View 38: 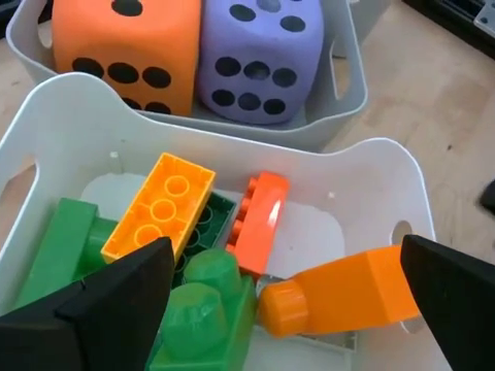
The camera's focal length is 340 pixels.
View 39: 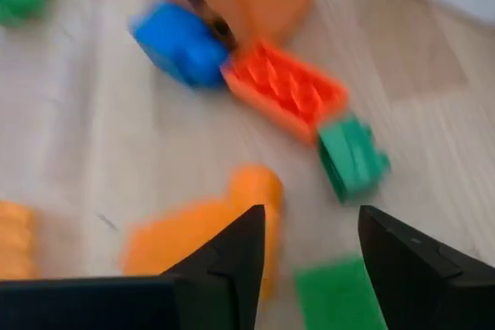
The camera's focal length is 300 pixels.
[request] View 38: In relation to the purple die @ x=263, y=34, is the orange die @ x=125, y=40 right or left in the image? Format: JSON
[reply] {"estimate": "left"}
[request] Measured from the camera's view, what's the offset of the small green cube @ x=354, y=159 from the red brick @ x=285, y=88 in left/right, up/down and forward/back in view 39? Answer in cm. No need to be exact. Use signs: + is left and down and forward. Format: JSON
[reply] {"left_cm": -3, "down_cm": 4, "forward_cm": -3}
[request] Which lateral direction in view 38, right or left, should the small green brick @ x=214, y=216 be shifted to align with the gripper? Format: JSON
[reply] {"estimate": "right"}
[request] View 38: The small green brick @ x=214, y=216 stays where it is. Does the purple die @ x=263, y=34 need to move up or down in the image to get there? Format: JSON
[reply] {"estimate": "down"}
